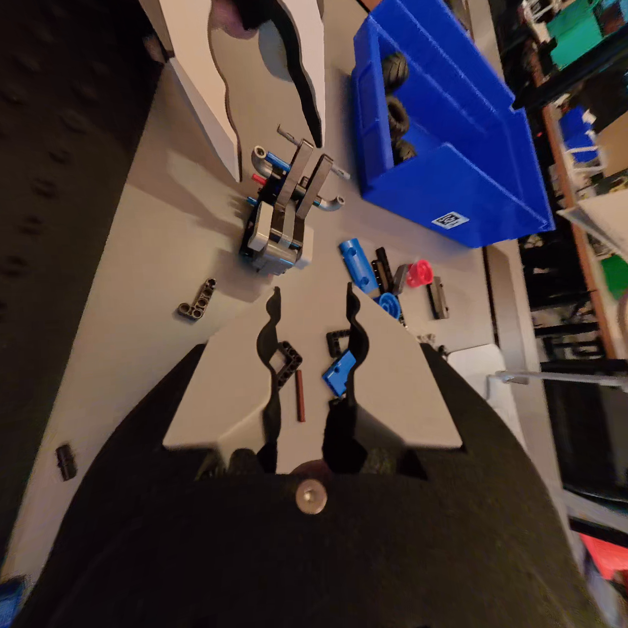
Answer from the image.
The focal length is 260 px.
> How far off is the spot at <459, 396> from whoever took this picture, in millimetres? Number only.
74
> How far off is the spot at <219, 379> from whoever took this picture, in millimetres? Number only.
78
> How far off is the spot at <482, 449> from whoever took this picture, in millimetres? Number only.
61
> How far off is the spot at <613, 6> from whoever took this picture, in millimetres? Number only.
3900
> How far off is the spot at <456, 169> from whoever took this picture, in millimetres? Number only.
249
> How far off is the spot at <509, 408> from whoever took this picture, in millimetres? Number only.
393
